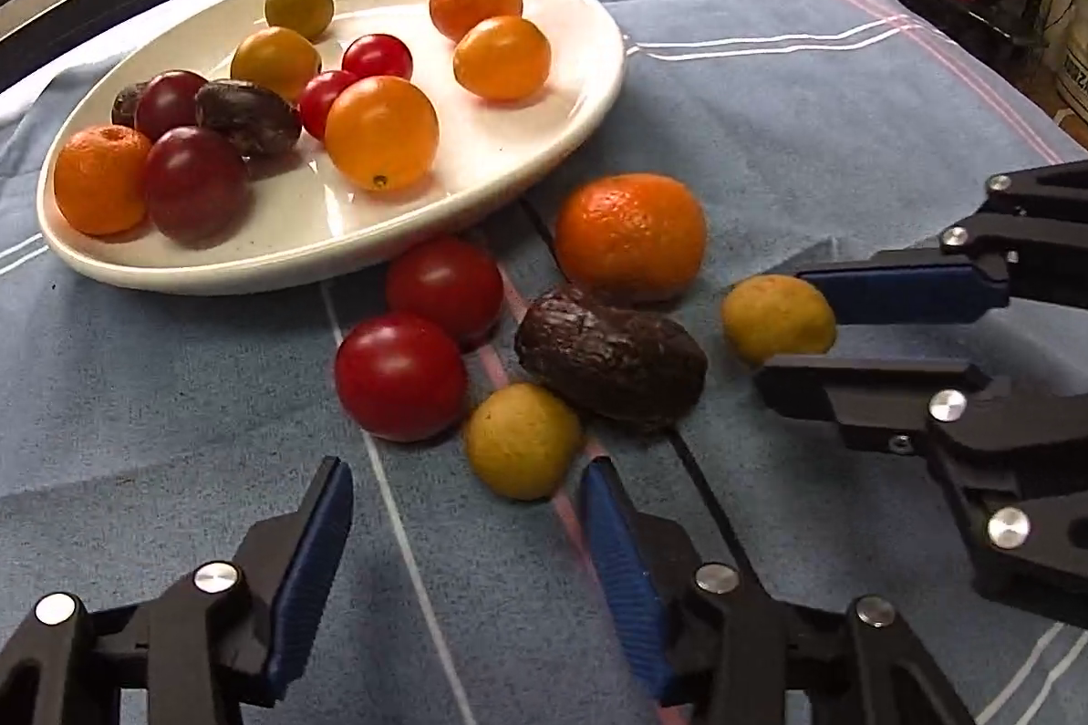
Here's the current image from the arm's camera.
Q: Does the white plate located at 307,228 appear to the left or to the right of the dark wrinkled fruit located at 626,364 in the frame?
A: left
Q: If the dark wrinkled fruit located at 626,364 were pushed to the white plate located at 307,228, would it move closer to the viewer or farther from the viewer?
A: farther
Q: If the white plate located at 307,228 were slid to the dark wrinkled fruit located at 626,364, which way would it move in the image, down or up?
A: down
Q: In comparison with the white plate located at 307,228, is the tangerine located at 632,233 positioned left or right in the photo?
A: right
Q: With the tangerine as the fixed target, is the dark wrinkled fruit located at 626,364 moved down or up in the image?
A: up
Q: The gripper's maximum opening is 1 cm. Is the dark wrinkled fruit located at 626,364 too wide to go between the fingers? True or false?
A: True
